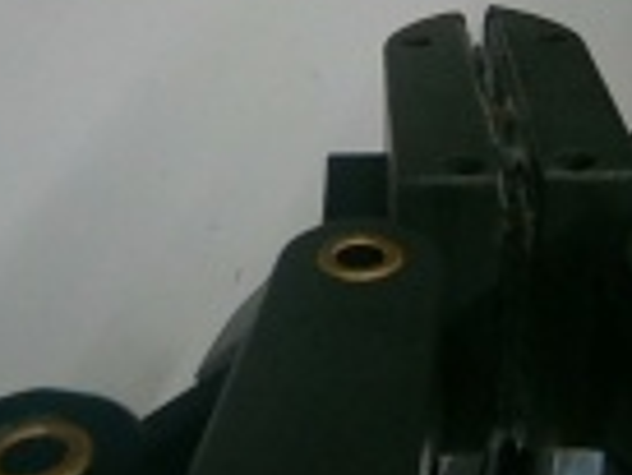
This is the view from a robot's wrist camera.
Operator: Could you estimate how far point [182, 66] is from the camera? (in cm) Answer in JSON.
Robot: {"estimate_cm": 21.7}
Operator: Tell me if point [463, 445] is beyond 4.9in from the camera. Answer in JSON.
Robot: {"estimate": false}
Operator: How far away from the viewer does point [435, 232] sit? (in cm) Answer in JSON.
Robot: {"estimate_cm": 8.5}
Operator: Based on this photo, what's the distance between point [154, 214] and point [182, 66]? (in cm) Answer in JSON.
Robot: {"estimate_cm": 3.6}
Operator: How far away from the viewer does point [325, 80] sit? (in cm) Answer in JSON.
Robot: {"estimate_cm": 22.6}
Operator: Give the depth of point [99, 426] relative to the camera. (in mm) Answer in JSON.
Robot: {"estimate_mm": 66}
